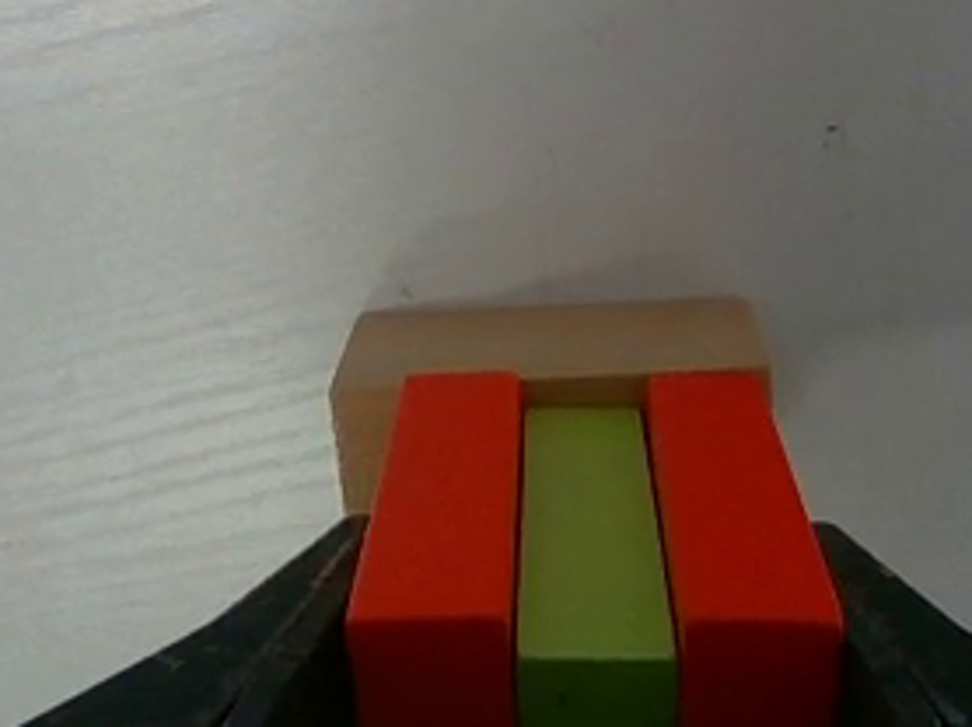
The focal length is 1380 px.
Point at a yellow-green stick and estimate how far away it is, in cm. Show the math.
Pixel: (596, 644)
Opposite edges: (519, 653), (676, 653)
Size in the image = 676 − 519 = 157 px
Physical size ≈ 1.2 cm
Depth = focal length × physical size / size in the image = 1380 × 1.2 / 157 = 10.5 cm
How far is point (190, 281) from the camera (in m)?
0.17
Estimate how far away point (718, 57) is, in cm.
16.3
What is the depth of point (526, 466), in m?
0.14
